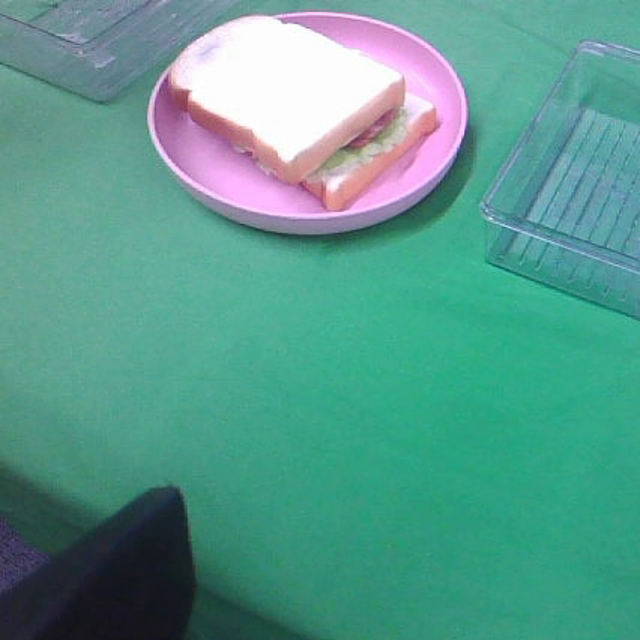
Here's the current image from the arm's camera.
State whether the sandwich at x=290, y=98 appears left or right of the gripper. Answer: Left
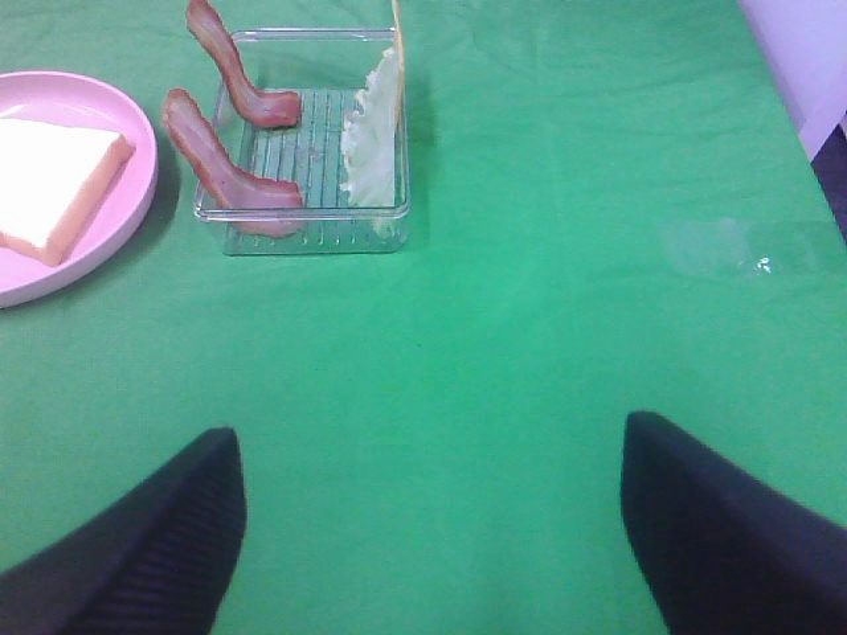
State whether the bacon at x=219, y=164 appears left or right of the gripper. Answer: Left
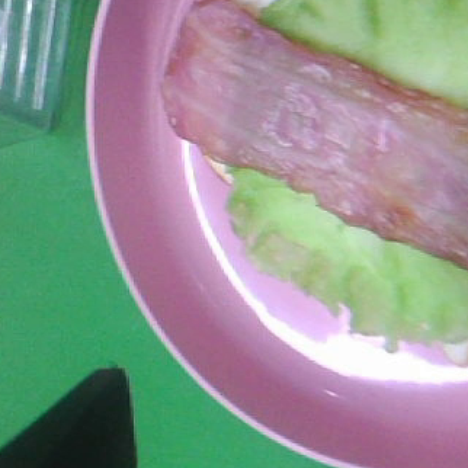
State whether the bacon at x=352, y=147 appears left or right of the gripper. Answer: Right
